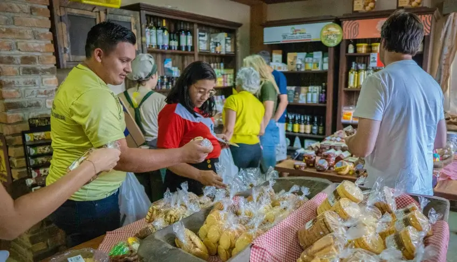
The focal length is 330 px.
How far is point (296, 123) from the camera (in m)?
5.387
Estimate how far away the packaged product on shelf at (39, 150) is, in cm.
257.0
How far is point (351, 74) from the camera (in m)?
4.738
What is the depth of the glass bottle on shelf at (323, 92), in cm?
508.2
